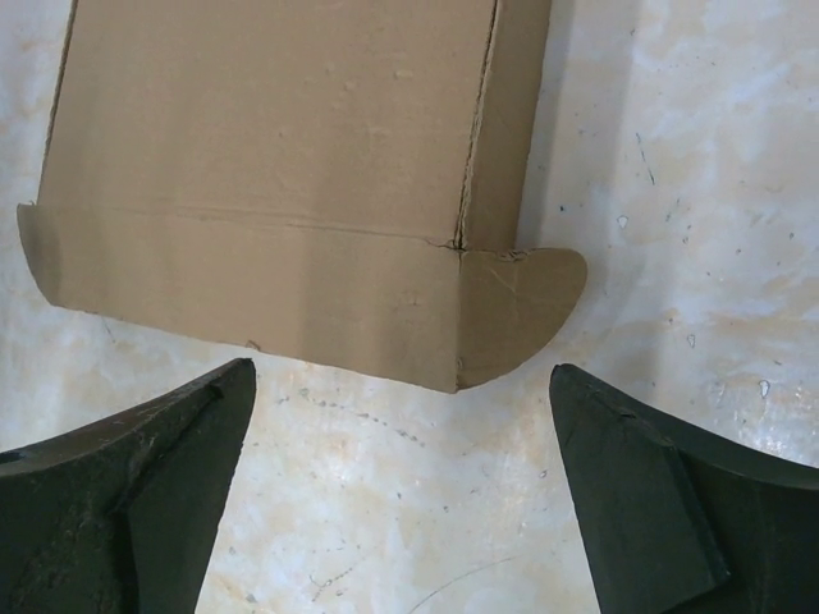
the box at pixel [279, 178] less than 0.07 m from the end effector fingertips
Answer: no
